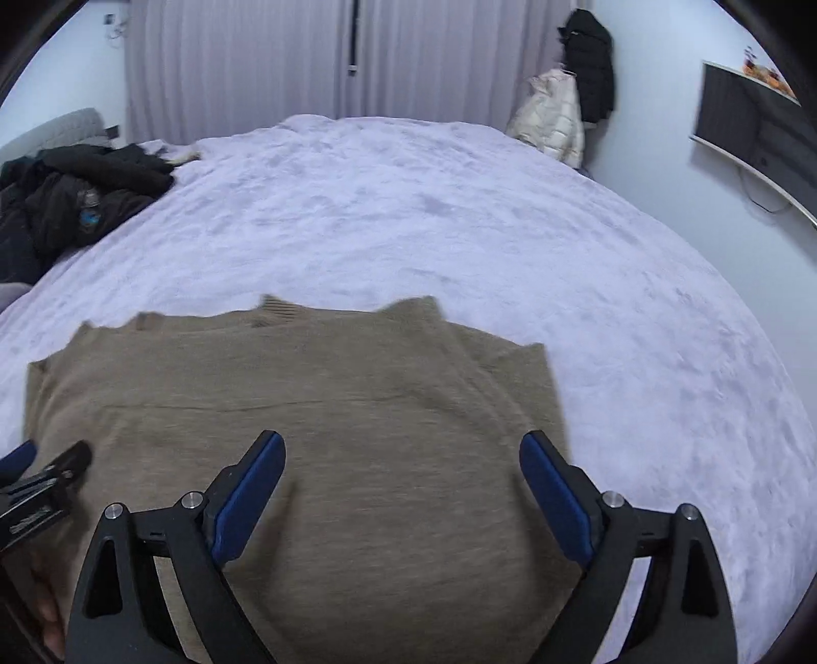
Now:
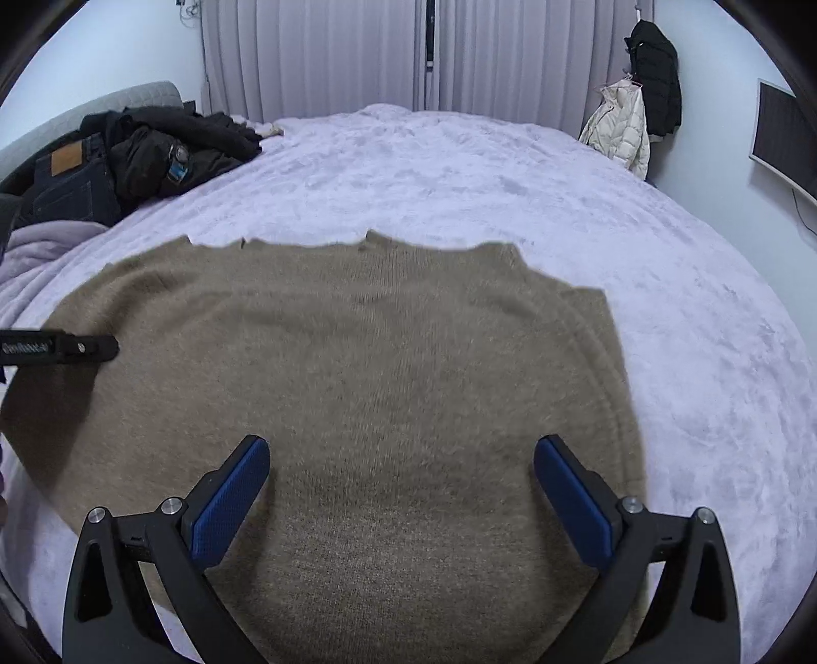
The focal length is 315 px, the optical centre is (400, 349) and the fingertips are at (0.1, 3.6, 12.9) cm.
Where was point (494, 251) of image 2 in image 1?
[407, 312]
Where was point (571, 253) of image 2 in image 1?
[503, 287]
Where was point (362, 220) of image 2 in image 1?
[262, 274]
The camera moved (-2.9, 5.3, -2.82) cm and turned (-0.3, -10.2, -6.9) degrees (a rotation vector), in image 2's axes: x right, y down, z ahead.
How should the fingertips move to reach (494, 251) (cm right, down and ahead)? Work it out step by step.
Match in image 1: (407, 312)
Lens distortion: too large to triangulate
Depth ≈ 23.1 cm
Right of the camera ≈ 7.4 cm
Down from the camera ≈ -7.7 cm
Offset = (right, down, depth) - fingertips = (7.4, -7.7, 23.1) - (0.1, 3.6, 12.9) = (7.3, -11.3, 10.2) cm
Between the fingers? no
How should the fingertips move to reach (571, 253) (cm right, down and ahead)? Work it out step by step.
Match in image 1: (503, 287)
Lens distortion: too large to triangulate
Depth ≈ 26.0 cm
Right of the camera ≈ 16.4 cm
Down from the camera ≈ -9.2 cm
Offset = (right, down, depth) - fingertips = (16.4, -9.2, 26.0) - (0.1, 3.6, 12.9) = (16.3, -12.8, 13.1) cm
Between the fingers? no
